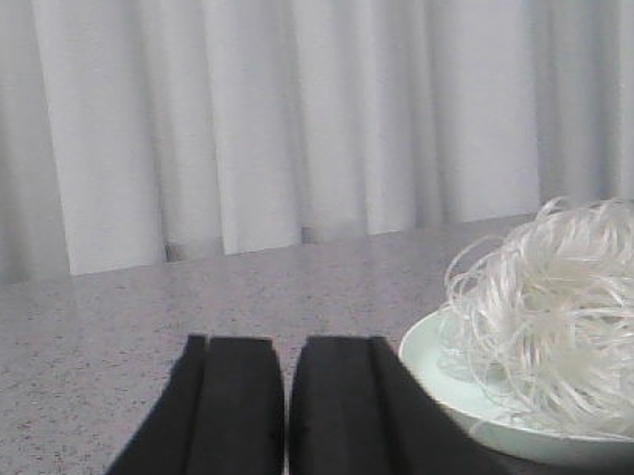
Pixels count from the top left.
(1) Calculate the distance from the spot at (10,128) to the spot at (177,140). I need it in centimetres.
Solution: 15.7 cm.
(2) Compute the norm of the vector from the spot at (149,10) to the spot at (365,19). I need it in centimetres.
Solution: 20.1 cm.
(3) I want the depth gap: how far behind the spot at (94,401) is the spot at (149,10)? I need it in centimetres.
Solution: 26.1 cm.
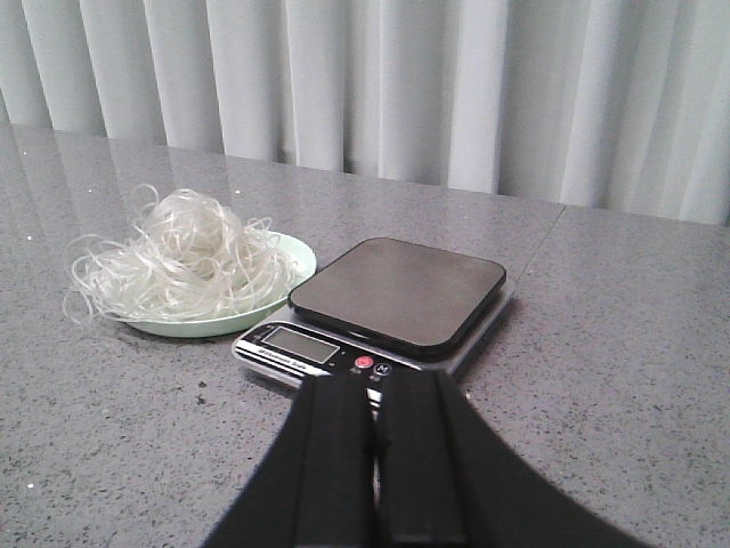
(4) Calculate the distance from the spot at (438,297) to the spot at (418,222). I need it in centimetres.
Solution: 25.0 cm.
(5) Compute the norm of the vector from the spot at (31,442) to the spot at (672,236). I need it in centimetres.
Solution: 62.2 cm.
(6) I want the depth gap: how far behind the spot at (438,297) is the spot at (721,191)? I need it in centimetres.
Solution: 20.9 cm.
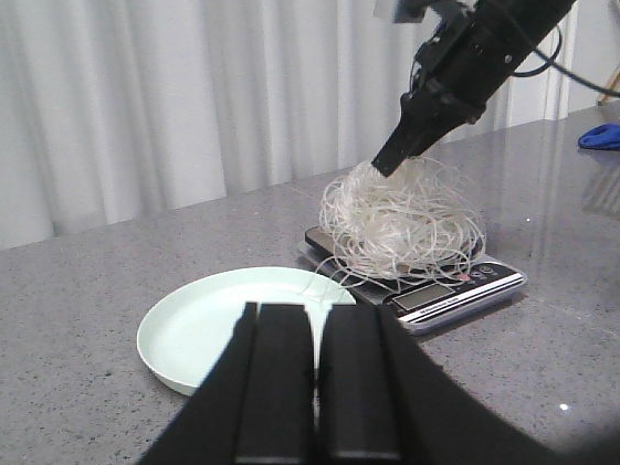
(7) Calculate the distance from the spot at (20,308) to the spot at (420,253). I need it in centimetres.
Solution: 39.5 cm.
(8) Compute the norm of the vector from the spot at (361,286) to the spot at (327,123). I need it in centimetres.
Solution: 49.1 cm.
